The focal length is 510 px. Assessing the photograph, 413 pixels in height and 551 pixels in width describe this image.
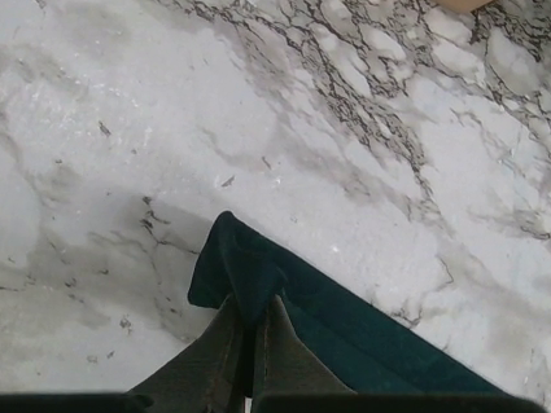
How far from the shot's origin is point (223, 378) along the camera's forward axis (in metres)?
0.085

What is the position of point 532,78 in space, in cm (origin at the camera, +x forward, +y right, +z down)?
(27.3, 13.7, -6.8)

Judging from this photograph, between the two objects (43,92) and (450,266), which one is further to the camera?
(450,266)

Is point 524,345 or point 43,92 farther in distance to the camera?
point 524,345

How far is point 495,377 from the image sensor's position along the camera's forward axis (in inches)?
10.71

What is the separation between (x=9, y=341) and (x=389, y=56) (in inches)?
8.28

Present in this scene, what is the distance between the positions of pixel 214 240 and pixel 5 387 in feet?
0.341

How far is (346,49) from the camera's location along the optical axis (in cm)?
24.1

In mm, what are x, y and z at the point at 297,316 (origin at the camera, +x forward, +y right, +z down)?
(233, 10, 51)

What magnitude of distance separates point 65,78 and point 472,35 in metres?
0.194

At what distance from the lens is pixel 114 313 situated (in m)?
0.213

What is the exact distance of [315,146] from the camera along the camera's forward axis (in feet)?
0.780

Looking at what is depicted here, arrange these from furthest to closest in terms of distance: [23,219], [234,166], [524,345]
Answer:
[524,345] → [234,166] → [23,219]

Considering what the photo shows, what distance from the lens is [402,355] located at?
0.828ft

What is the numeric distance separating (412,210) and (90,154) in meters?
0.153

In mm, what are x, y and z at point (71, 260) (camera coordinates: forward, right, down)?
(208, -84, 22)

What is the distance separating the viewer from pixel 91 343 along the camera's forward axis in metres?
0.211

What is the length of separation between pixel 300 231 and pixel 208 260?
4.5 centimetres

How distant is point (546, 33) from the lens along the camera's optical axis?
27.4 centimetres

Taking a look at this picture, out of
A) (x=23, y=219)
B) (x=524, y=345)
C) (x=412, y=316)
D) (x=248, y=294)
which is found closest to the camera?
(x=248, y=294)

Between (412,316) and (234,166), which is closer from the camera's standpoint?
(234,166)

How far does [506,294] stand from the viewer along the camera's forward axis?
10.72 inches

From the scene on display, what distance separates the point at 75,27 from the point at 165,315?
0.123 m
